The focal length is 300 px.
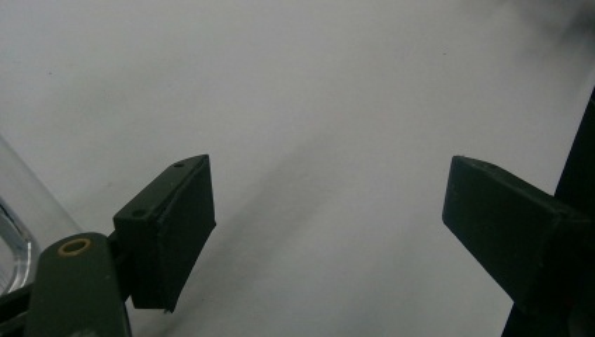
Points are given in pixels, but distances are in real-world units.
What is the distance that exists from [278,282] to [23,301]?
0.092 meters

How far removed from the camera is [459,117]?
0.666ft

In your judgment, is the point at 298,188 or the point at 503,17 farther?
the point at 503,17

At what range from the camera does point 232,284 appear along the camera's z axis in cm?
13.1

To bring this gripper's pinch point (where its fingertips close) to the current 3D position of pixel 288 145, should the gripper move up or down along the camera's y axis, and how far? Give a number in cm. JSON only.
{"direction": "up", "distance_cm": 1.9}

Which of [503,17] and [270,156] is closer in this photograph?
[270,156]

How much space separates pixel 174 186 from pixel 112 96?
10.0cm

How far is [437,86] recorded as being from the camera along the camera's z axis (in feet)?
0.686

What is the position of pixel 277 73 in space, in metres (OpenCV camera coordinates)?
(-0.011, -0.055, 0.179)

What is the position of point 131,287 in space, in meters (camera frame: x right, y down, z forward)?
(-0.038, 0.027, 0.069)

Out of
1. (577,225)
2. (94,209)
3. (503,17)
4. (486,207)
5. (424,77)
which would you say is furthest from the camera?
(503,17)

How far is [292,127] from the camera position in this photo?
0.168 metres

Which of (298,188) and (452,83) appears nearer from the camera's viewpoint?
(298,188)

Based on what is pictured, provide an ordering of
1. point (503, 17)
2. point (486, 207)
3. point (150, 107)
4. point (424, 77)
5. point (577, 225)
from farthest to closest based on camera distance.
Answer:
point (503, 17) > point (424, 77) > point (150, 107) > point (486, 207) > point (577, 225)

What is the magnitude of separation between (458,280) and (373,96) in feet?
0.376

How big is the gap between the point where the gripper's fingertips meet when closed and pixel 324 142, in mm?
60

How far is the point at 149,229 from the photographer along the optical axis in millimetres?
65

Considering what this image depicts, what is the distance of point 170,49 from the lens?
0.548ft

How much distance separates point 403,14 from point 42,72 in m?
0.231

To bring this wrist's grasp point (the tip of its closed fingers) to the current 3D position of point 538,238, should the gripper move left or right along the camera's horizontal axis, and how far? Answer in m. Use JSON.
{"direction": "right", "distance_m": 0.044}

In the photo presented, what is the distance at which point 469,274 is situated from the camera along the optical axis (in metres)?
0.160

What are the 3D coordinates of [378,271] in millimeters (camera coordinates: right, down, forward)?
(40, 51, 149)

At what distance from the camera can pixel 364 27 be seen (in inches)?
8.38

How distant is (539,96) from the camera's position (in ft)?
0.762

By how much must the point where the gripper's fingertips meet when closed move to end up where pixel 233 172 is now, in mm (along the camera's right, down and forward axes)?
(-41, -5, 38)

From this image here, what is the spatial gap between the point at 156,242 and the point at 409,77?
192mm

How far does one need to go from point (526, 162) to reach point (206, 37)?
22.1cm
